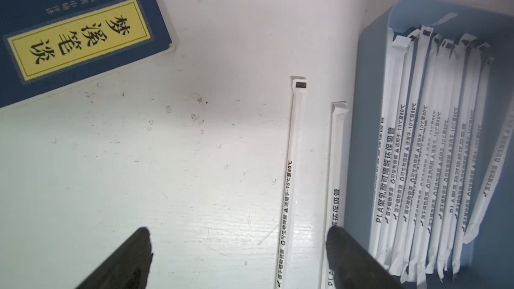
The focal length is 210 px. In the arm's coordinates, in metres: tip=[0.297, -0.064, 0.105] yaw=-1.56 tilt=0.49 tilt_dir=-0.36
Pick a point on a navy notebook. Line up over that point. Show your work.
Navy notebook: at (55, 16)
Where the gripper would land: (225, 177)
Gap right in the image ≈ -0.124 m
Gap up in the image ≈ 0.120 m
Image right, in the arm's axes = (cos(yaw), sin(yaw)) = (cos(-1.56), sin(-1.56)) = (0.011, -1.000)
Image up, in the arm's axes = (-sin(yaw), cos(yaw)) = (1.000, 0.011)
Move = gap right × image right + gap up × image up = -0.124 × (0.011, -1.000) + 0.120 × (1.000, 0.011) = (0.119, 0.125) m
Goal = tip + move = (0.297, -0.064) + (0.119, 0.125) = (0.416, 0.061) m
Length of the move = √(0.119² + 0.125²) = 0.173 m
Lined up before moving (within 0.02 m)? 0.173 ≥ 0.02, so no
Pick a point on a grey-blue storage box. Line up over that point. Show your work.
Grey-blue storage box: at (491, 283)
Where the gripper would land: (225, 177)
Gap right in the image ≈ 0.283 m
Gap up in the image ≈ -0.120 m
Image right, in the arm's axes = (cos(yaw), sin(yaw)) = (cos(-1.56), sin(-1.56)) = (0.011, -1.000)
Image up, in the arm's axes = (-sin(yaw), cos(yaw)) = (1.000, 0.011)
Move = gap right × image right + gap up × image up = 0.283 × (0.011, -1.000) + (-0.120) × (1.000, 0.011) = (-0.117, -0.284) m
Goal = tip + move = (0.297, -0.064) + (-0.117, -0.284) = (0.180, -0.348) m
Length of the move = √((-0.117)² + (-0.284)²) = 0.307 m
Lined up before moving (within 0.02 m)? 0.307 ≥ 0.02, so no
